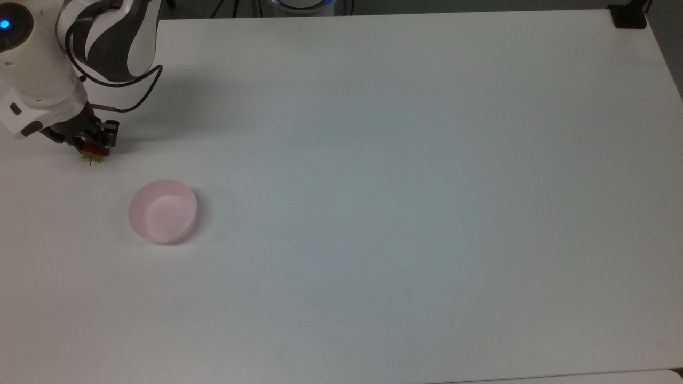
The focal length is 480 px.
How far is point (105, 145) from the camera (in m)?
0.904
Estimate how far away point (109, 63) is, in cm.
66.6
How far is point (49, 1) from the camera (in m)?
0.647
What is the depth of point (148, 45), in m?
0.693
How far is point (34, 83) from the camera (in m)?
0.654
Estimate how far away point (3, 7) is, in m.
0.607
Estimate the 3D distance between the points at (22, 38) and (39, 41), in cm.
2.1
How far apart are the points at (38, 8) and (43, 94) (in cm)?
12.0
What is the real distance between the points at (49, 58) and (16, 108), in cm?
12.6
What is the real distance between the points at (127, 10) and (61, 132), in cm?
26.2
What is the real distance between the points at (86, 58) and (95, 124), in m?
0.177
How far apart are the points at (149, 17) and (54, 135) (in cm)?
33.4
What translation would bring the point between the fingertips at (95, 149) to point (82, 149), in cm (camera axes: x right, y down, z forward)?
-1.9, 0.2, -1.2
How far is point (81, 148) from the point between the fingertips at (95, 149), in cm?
2.3
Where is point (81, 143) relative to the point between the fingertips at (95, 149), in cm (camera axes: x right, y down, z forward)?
-1.8, -0.9, -1.7
